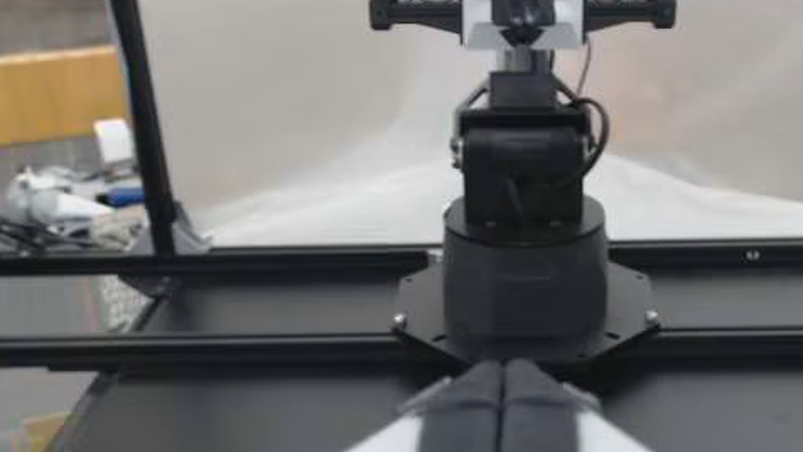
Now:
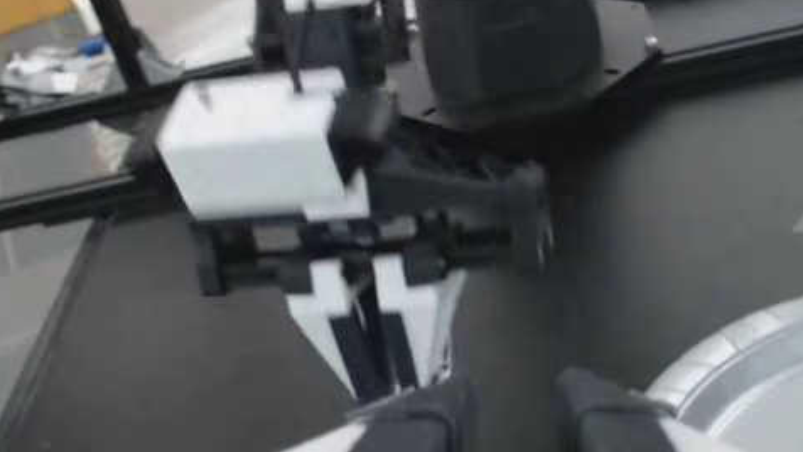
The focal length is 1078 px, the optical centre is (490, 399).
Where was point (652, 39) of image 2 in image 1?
[652, 313]
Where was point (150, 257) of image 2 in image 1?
[149, 424]
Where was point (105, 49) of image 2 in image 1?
[139, 209]
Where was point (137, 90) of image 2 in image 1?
[164, 256]
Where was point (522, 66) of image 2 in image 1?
[532, 316]
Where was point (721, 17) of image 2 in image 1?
[716, 300]
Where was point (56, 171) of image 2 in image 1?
[70, 318]
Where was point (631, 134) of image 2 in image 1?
[622, 396]
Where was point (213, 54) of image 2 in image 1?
[240, 236]
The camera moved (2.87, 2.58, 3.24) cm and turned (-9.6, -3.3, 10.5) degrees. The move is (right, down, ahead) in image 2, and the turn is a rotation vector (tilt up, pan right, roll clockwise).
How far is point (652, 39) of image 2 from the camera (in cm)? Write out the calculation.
Match in image 1: (652, 313)
Lens distortion: small
Corrected for the turn = (652, 313) rotated by (9.6, 3.3, -10.5) degrees = (686, 91)
Shift in y = 91 − 39 = 52 px
Pixels from centre = 91 − 399 = -308 px
Depth = (focal length × move down − pixels from centre × move ahead) / shift = (1078 × 2.58 − (-308) × 3.24) / 52 = (2781.24 − (-997.92)) / 52 = 3779.16 / 52 = 72.7 cm
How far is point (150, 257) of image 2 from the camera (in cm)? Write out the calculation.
Match in image 1: (149, 424)
Lens distortion: small
Corrected for the turn = (149, 424) rotated by (9.6, 3.3, -10.5) degrees = (208, 300)
Shift in x = 208 − 150 = 58 px
Pixels from centre = 208 − 490 = -282 px
Depth = (focal length × move right − pixels from centre × move ahead) / shift = (1078 × 2.87 − (-282) × 3.24) / 58 = (3093.86 − (-913.68)) / 58 = 4007.54 / 58 = 69.1 cm
